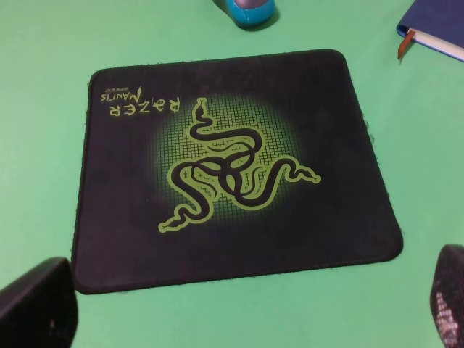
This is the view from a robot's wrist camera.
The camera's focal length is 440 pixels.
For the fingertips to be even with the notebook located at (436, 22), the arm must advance 0.387 m.
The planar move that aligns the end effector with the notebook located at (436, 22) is 0.208 m right and 0.042 m up.
